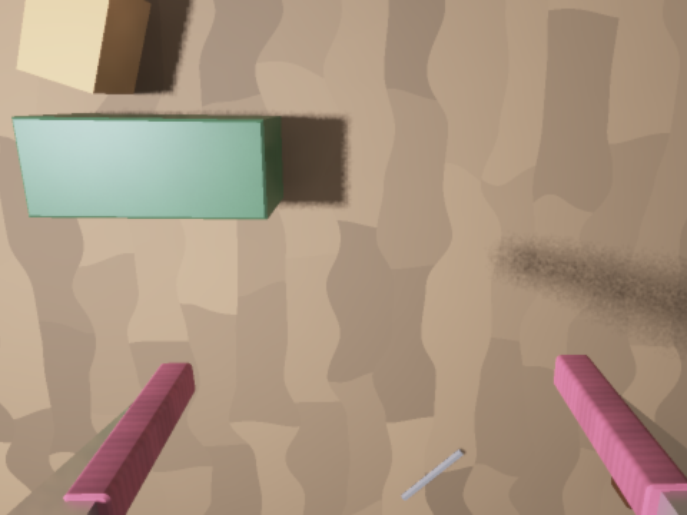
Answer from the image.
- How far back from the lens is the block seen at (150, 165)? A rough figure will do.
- I'd say 22 cm.
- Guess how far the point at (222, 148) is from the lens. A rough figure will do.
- That's 22 cm.
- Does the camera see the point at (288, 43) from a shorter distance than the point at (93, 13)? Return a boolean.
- false
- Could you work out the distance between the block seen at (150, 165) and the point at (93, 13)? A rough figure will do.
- Close to 6 cm.
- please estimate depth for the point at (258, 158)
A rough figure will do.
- Approximately 22 cm.
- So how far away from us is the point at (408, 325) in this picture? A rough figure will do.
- About 30 cm from the camera.
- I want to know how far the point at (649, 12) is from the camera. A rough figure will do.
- It's about 25 cm away.
